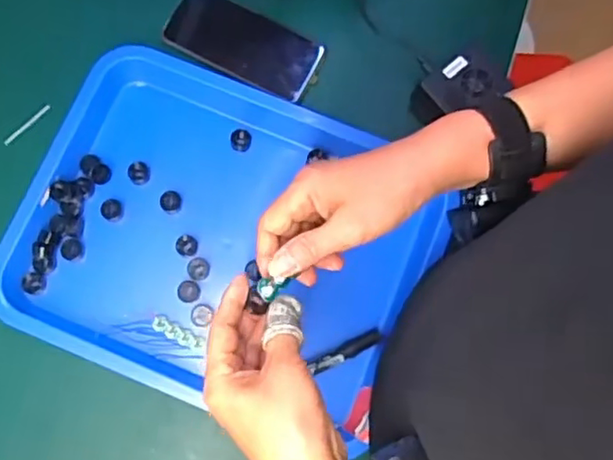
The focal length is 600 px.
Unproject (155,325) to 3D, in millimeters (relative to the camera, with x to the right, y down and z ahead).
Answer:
(-144, 91, 554)

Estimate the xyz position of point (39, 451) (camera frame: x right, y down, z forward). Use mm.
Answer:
(-248, 206, 532)

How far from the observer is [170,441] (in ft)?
1.79

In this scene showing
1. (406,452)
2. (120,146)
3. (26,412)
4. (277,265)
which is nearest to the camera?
(406,452)

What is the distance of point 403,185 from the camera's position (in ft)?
1.28

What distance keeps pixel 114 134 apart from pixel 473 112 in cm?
36.0

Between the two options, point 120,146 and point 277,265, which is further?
point 120,146

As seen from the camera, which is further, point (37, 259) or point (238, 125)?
point (238, 125)

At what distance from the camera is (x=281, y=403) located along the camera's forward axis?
33.6 cm

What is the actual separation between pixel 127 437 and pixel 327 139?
346 mm

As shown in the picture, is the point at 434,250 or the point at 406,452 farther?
the point at 434,250

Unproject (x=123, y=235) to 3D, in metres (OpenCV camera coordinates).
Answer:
(-0.183, 0.006, 0.583)

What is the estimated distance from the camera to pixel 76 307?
0.56 m

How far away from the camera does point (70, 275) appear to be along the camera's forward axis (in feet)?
1.88

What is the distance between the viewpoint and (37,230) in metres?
0.55

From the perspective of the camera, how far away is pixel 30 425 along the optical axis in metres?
0.54

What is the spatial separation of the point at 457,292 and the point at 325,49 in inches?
14.96

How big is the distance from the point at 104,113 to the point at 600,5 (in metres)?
1.43

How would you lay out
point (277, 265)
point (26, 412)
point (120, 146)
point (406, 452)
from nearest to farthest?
1. point (406, 452)
2. point (277, 265)
3. point (26, 412)
4. point (120, 146)

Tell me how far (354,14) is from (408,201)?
32.9 cm

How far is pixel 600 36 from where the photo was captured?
1.64 meters

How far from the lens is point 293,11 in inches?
25.35

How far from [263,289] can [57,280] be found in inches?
10.88
